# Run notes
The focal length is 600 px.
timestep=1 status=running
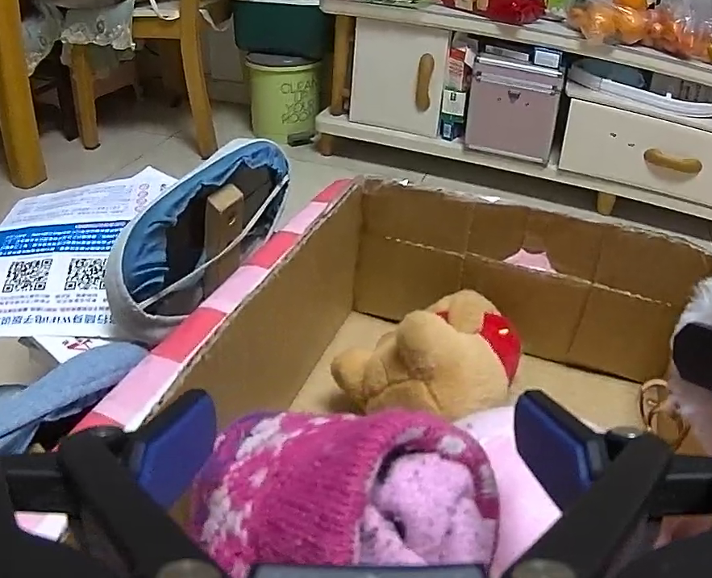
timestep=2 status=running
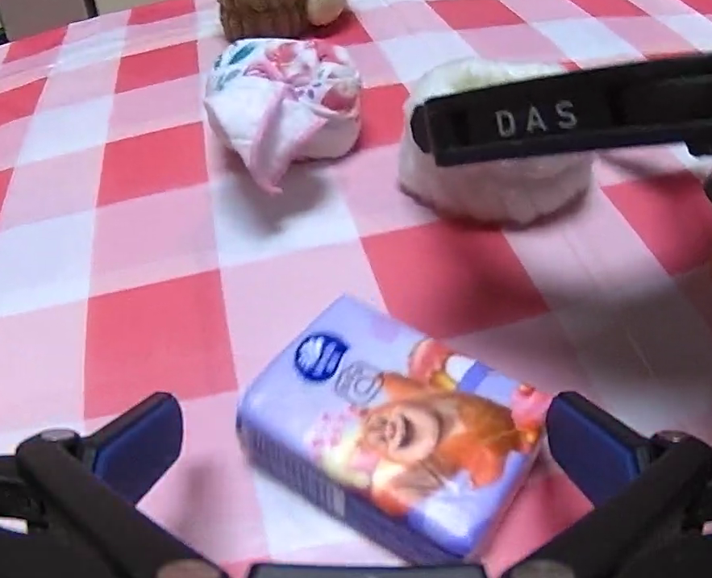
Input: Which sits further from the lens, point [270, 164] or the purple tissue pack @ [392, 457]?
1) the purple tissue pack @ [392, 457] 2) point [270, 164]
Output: 2
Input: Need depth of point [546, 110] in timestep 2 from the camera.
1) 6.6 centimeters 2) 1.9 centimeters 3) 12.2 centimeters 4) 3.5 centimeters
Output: 3
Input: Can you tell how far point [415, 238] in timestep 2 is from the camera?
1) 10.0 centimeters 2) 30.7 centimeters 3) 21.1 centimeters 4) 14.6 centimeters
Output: 3
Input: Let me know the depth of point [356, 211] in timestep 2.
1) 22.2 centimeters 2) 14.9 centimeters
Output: 1
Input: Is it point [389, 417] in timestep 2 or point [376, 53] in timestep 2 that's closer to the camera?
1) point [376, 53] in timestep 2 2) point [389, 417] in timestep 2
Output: 2
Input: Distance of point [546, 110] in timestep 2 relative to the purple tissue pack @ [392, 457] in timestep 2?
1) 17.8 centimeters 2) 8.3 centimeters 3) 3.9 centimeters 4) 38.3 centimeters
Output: 2
